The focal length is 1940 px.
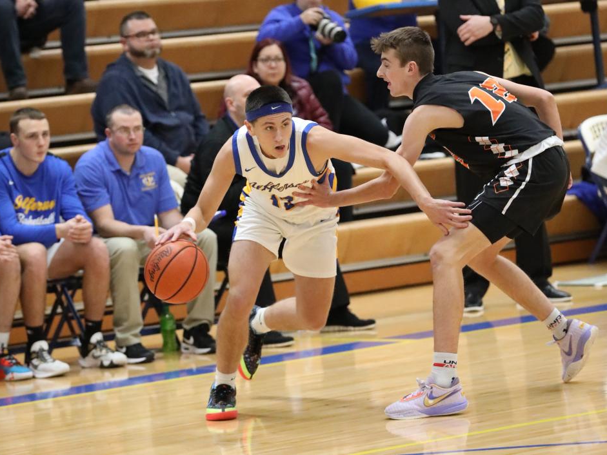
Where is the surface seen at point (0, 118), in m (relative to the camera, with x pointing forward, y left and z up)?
(15.73, 2.46, 0.89)

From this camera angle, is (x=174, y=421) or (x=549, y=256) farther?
(x=549, y=256)

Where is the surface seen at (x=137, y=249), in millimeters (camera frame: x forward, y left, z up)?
(12406, 1066, -138)

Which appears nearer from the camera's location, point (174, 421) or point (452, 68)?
point (174, 421)

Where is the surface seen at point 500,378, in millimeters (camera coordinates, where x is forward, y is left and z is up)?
(9235, -938, -721)

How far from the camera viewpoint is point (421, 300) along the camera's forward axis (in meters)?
15.1

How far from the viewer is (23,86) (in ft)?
52.8

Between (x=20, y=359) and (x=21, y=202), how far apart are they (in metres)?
1.25

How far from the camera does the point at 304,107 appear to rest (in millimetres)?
15055

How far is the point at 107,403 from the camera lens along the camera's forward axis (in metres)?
9.77

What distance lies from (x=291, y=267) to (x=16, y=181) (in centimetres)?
354

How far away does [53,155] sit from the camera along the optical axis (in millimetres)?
12741

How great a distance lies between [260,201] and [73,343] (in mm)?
3780

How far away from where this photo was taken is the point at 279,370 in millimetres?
10945

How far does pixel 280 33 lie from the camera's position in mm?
16094

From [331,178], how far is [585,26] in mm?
12076

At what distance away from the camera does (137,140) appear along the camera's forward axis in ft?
41.9

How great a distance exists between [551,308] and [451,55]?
4672 millimetres

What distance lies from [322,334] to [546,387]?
470 centimetres

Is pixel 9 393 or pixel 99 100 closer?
pixel 9 393

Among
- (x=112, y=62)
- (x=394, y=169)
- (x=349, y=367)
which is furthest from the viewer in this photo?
(x=112, y=62)

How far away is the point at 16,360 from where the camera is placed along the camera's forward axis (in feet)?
38.7

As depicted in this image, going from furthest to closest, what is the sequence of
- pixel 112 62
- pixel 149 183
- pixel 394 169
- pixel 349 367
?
pixel 112 62 → pixel 149 183 → pixel 349 367 → pixel 394 169
